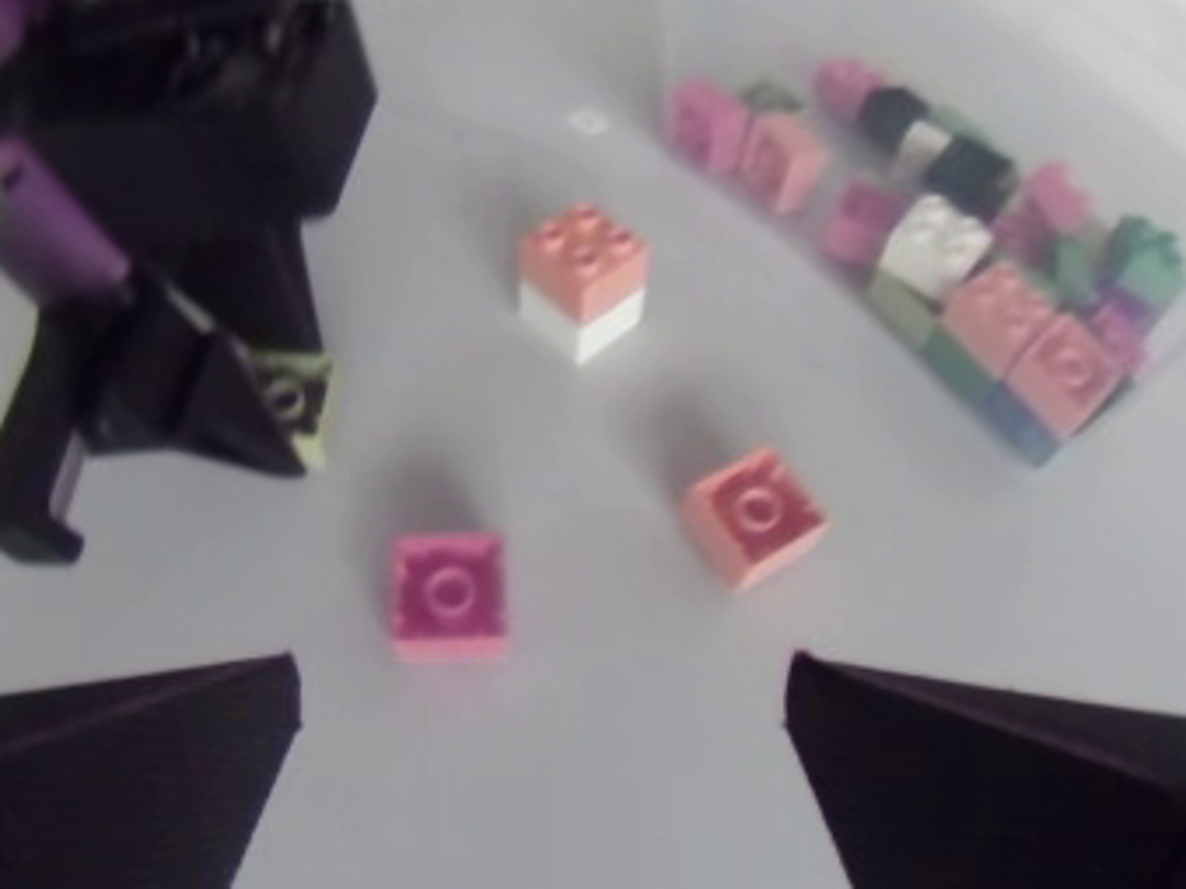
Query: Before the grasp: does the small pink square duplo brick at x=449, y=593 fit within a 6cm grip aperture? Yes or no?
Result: Yes.
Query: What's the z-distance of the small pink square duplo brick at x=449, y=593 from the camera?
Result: 219mm, roughly.
